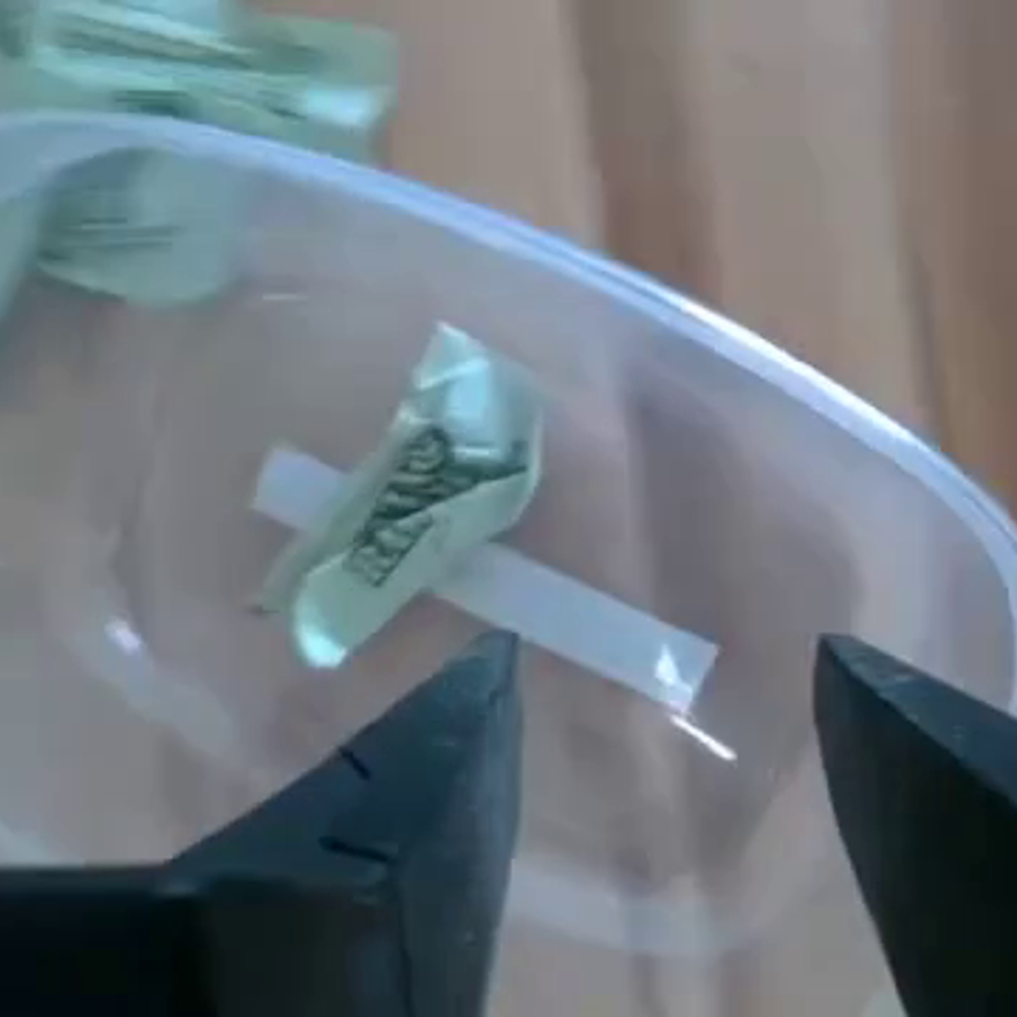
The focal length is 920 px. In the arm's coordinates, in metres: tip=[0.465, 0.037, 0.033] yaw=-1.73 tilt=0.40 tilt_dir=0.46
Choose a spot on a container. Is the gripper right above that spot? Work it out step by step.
Container: at (66, 707)
Where the gripper would land: (717, 620)
Gap right in the image ≈ -0.119 m
Gap up in the image ≈ -0.020 m
Image right, in the arm's axes = (cos(yaw), sin(yaw)) = (cos(-1.73), sin(-1.73)) = (-0.159, -0.987)
Image up, in the arm's axes = (-sin(yaw), cos(yaw)) = (0.987, -0.159)
Move = gap right × image right + gap up × image up = -0.119 × (-0.159, -0.987) + (-0.020) × (0.987, -0.159) = (-0.001, 0.121) m
New position = tip + move = (0.465, 0.037) + (-0.001, 0.121) = (0.464, 0.158) m
Length of the move = √((-0.001)² + 0.121²) = 0.121 m
Lined up (within 0.02 m)? 0.121 ≥ 0.02, so no
